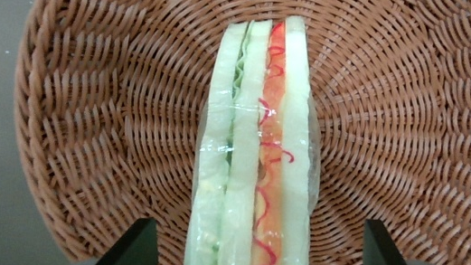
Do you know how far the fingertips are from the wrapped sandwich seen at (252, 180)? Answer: 27 mm
